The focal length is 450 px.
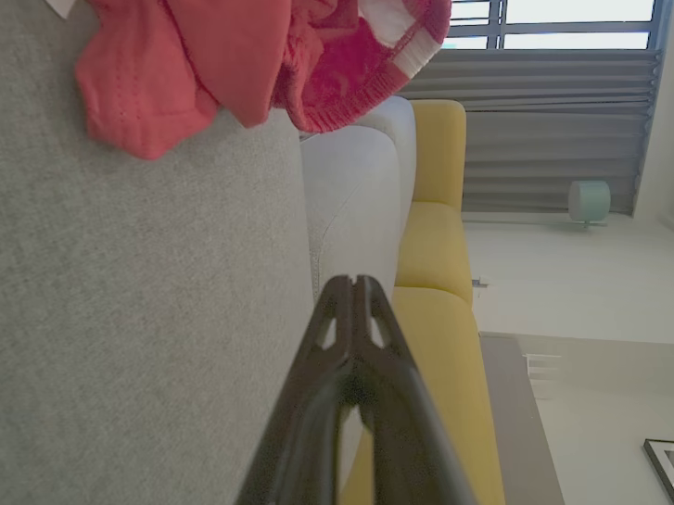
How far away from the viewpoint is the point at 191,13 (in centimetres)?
13.3

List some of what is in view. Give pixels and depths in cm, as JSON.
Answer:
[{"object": "garment", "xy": [221, 0], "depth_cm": 13.2}]

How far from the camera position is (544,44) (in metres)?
3.379

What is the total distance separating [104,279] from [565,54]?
3.872 metres

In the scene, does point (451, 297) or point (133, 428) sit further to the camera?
point (451, 297)

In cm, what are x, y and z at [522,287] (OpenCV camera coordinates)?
(101.7, 19.3, 244.5)

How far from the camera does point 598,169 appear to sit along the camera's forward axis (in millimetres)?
3500

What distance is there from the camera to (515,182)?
3.646 metres

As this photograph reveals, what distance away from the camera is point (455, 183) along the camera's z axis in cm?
283.3

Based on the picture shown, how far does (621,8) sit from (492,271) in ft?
7.641

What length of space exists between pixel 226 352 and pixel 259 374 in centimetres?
4.9

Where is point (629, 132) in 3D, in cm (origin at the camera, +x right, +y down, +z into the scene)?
(224.9, -92.7, 336.6)

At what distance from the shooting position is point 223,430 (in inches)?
9.70

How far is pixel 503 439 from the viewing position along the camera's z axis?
4.753 feet

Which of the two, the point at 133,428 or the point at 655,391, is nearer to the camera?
the point at 133,428

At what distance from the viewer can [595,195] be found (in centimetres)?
306.6

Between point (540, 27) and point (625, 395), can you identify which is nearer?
point (625, 395)

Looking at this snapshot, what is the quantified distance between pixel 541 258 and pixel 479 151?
1.176 m
